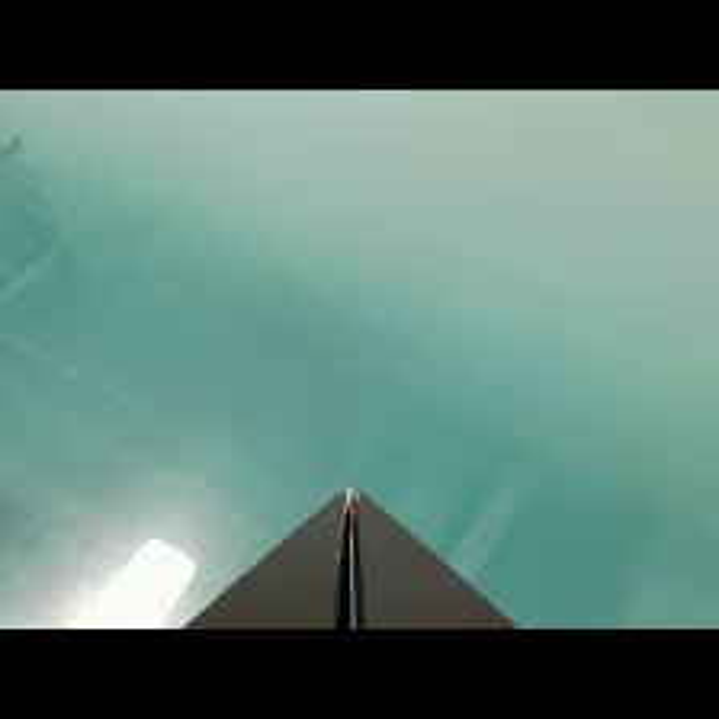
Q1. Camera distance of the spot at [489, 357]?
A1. Approx. 33.5 cm

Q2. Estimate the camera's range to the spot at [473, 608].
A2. Approx. 11.2 cm

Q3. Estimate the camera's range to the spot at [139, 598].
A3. Approx. 28.6 cm

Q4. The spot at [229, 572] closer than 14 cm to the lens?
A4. No

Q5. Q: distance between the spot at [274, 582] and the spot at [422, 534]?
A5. Approx. 18.4 cm

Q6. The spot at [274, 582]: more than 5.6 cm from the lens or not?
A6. Yes

